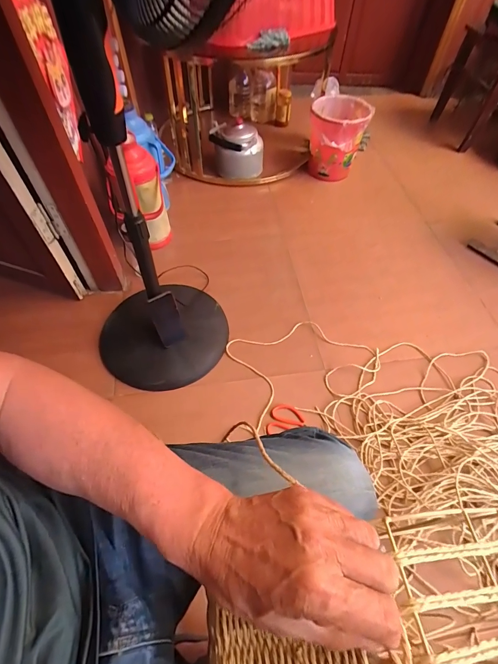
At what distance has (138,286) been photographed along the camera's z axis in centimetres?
110.9

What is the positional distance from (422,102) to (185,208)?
4.736 feet

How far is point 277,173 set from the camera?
1.479 m

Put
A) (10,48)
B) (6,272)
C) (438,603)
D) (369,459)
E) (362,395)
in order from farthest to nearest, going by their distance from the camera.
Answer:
(6,272) > (362,395) > (369,459) > (10,48) > (438,603)

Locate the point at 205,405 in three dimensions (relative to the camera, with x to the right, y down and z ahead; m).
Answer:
(-0.117, 0.198, 0.893)

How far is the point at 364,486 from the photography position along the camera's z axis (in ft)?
1.248

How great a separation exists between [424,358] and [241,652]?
0.893 meters

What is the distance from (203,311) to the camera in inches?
40.41

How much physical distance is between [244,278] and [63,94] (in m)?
0.694

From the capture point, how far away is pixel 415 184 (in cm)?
147.6

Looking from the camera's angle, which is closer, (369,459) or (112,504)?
(112,504)

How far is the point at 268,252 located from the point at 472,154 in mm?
1194

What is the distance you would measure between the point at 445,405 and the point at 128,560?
84.9 cm

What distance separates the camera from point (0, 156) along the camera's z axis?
0.702m

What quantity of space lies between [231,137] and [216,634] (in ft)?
4.737

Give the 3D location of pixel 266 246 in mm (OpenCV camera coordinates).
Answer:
(65, -312, 1210)

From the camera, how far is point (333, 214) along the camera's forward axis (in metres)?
1.263

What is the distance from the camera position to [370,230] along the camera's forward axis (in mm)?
1269

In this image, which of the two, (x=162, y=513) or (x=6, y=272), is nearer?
(x=162, y=513)

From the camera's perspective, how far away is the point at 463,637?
2.170ft

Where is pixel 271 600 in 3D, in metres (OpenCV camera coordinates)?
(0.014, 0.165, 0.205)

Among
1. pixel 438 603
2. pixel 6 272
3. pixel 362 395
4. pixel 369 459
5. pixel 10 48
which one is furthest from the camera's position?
pixel 6 272

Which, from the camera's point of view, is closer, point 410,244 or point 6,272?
point 6,272
